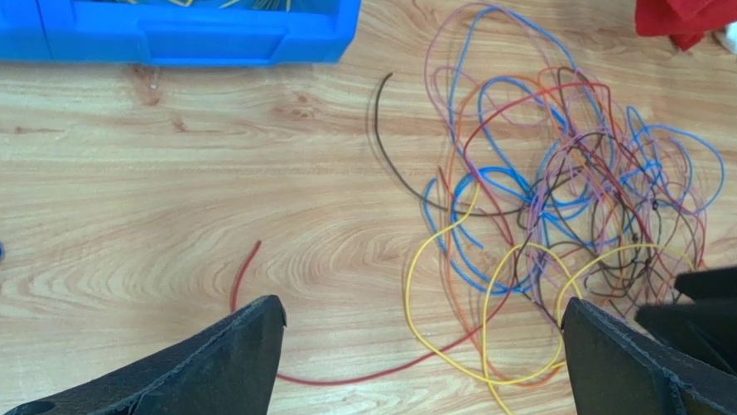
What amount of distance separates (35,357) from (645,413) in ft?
0.929

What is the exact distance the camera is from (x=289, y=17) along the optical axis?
309 mm

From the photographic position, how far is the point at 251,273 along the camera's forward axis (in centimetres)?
32.1

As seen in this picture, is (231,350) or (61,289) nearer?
(231,350)

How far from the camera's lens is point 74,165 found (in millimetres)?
304

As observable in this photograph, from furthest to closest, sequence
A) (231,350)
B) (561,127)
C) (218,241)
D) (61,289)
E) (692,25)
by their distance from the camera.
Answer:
(561,127)
(692,25)
(218,241)
(61,289)
(231,350)

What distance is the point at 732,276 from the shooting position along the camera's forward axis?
318 mm

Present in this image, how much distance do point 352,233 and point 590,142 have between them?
0.240 metres

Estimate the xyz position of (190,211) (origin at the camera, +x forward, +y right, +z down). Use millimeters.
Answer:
(318, -100, 3)

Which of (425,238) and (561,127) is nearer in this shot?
(425,238)

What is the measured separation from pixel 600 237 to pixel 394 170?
0.192 meters

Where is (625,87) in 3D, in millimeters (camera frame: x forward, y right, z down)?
(491, 243, -113)

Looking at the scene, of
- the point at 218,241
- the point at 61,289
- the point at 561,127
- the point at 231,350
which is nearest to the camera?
the point at 231,350

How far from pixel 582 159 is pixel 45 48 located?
0.376 meters

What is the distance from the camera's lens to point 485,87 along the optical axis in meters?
0.425

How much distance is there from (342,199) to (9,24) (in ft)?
0.612

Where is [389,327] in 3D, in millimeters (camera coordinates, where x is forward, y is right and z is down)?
(343, 14, 78)

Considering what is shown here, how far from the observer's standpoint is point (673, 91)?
0.518 meters

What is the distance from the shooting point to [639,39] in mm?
518

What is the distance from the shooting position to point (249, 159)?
340 mm

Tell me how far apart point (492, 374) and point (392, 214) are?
0.132 meters

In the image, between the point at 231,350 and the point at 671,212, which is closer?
the point at 231,350

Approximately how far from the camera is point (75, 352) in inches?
11.02
